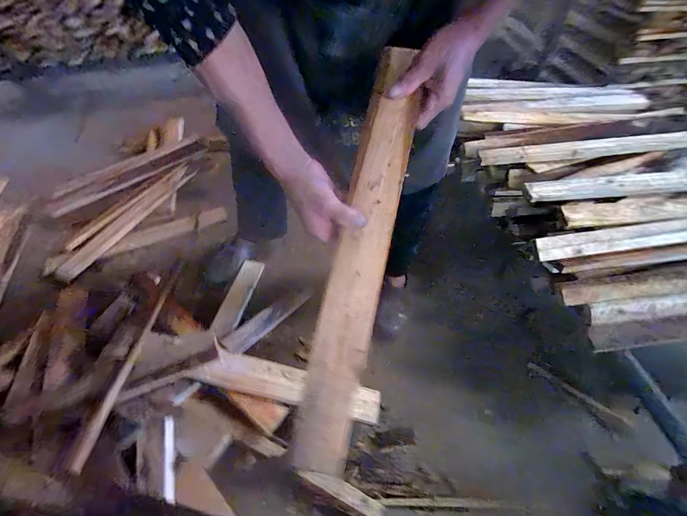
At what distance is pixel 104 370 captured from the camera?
0.556 m

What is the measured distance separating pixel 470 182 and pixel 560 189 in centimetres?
18.5

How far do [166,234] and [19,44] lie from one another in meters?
1.219

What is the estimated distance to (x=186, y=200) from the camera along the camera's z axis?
967mm

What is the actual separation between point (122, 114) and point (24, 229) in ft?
2.242

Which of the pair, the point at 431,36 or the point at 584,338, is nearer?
the point at 431,36

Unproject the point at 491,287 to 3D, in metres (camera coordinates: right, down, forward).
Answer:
(0.305, 0.061, 0.653)

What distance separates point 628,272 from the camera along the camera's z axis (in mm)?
542

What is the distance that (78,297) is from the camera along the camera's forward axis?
29.73 inches

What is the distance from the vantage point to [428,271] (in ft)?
2.539

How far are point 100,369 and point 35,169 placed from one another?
38.11 inches

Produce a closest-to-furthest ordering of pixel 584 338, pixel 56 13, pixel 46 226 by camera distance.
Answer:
pixel 584 338 < pixel 46 226 < pixel 56 13

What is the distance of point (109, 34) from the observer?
1.291 metres

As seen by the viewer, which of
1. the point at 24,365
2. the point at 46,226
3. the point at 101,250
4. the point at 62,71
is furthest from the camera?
the point at 62,71

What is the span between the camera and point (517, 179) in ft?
2.106

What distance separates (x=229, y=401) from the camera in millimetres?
592

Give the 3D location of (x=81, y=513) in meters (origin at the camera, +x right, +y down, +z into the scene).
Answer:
(-0.333, 0.324, 0.403)

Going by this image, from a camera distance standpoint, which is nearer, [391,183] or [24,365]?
[391,183]

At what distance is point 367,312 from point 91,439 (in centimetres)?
43.3

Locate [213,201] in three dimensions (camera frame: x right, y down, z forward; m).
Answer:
(-0.396, -0.172, 0.969)

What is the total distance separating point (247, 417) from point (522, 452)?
473mm

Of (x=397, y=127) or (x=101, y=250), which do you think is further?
(x=101, y=250)

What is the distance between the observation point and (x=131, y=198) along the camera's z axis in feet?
3.151
